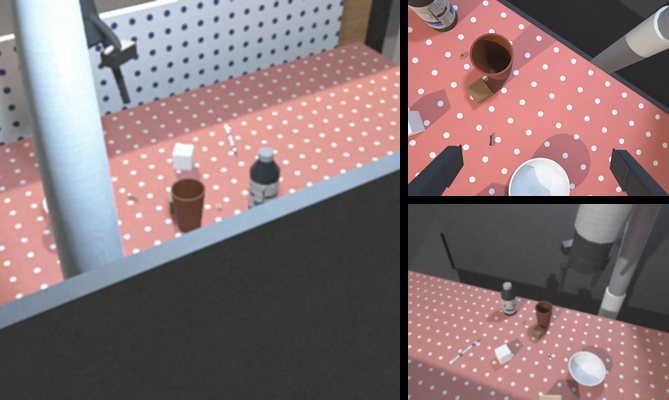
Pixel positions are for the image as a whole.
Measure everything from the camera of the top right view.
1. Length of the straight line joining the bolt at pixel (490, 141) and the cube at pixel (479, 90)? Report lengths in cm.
~10.3 cm
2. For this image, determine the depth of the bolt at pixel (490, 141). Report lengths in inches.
About 13.4 in from the camera.
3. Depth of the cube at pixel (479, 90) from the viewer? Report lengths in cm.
Roughly 31.7 cm from the viewpoint.
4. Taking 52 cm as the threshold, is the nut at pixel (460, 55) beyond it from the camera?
nope
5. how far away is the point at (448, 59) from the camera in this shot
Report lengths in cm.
Its depth is about 34.9 cm.
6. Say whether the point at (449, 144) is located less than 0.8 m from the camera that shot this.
yep
